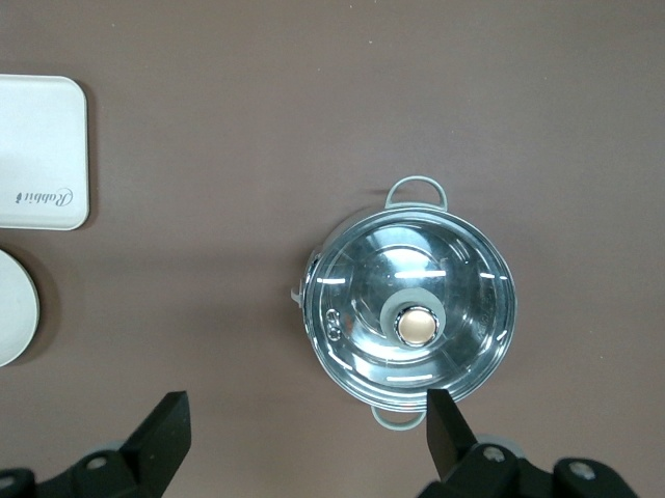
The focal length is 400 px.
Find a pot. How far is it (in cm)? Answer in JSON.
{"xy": [405, 296], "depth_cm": 43.5}
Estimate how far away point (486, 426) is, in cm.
61.4
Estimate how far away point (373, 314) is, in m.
0.555
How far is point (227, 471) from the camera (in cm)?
63.9
